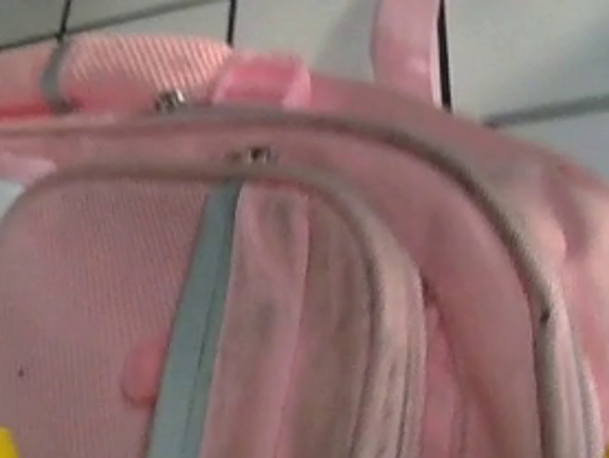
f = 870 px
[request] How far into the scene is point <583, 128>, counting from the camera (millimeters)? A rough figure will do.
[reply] ~320 mm
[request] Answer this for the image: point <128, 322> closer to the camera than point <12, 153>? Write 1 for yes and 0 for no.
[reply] 1
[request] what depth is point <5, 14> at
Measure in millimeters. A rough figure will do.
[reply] ~475 mm
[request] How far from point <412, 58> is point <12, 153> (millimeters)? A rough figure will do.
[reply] ~167 mm
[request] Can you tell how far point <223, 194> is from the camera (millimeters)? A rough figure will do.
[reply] ~200 mm
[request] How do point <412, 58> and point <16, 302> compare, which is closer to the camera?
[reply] Point <16, 302>
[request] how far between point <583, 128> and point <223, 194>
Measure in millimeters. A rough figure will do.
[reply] ~174 mm
